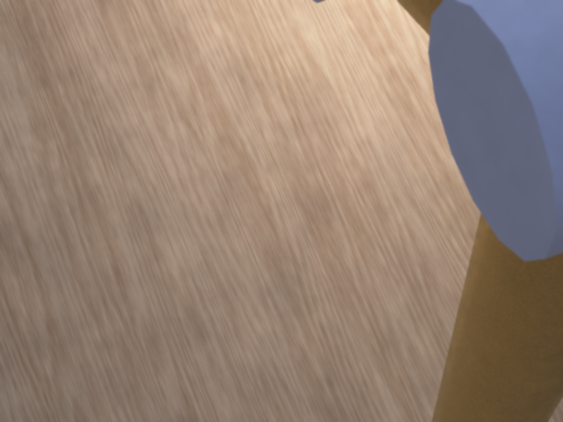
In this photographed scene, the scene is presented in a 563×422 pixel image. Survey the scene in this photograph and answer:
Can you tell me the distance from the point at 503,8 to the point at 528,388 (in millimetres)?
234

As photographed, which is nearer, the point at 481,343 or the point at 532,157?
the point at 532,157

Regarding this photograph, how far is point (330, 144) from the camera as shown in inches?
40.01

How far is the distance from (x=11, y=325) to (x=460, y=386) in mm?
582

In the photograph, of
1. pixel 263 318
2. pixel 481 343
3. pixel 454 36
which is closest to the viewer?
pixel 454 36

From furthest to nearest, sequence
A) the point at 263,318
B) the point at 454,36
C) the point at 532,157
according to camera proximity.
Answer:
the point at 263,318 > the point at 454,36 > the point at 532,157

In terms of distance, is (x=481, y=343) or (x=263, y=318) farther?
(x=263, y=318)

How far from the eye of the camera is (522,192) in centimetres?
27.5

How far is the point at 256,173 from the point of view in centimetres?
100.7

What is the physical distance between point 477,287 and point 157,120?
2.196 feet

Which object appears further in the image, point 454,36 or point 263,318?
point 263,318

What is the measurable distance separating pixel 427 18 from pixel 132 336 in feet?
2.224

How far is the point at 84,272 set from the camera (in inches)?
38.38

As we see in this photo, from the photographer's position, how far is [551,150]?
9.79 inches

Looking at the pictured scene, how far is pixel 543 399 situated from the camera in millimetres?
466

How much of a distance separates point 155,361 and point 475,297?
586 millimetres

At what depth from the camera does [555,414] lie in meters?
0.933

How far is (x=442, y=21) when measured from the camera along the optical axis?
29.0 centimetres

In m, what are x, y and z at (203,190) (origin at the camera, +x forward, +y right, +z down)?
(1.001, -0.079, -0.021)

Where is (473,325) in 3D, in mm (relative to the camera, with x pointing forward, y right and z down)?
(428, 83, 49)

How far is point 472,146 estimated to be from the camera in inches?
11.92

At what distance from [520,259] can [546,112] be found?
10.9cm

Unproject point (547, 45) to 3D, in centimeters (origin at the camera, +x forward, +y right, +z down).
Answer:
(25.1, 6.7, -4.2)
